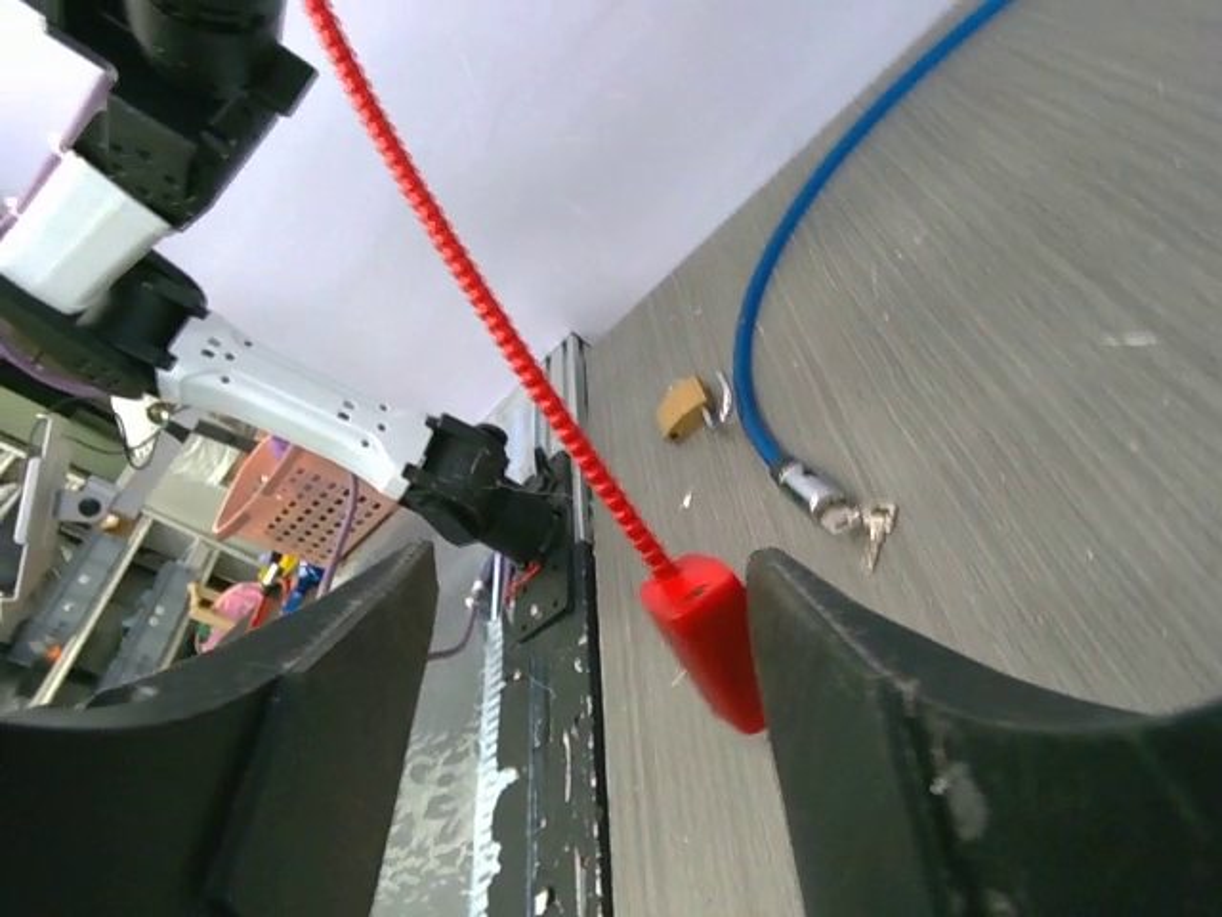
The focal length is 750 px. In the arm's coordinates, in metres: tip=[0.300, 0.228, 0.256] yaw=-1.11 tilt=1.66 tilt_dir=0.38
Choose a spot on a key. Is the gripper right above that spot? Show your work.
Key: pixel (881, 516)
Going straight down, the gripper lands at: (668, 609)
Gap right in the picture ≈ -0.017 m, after correcting for the viewing angle (in raw pixels, the point is right of the landing spot)
Gap up in the picture ≈ 0.186 m
Picture right, in the arm's axes = (cos(yaw), sin(yaw)) = (cos(-1.11), sin(-1.11)) = (0.445, -0.896)
Picture up, in the arm's axes = (-sin(yaw), cos(yaw)) = (0.896, 0.445)
Move = gap right × picture right + gap up × picture up = -0.017 × (0.445, -0.896) + 0.186 × (0.896, 0.445) = (0.159, 0.098) m
Target = tip + move = (0.300, 0.228) + (0.159, 0.098) = (0.459, 0.326) m
Length of the move = √(0.159² + 0.098²) = 0.187 m
Lined up (within 0.02 m)? 0.187 ≥ 0.02, so no
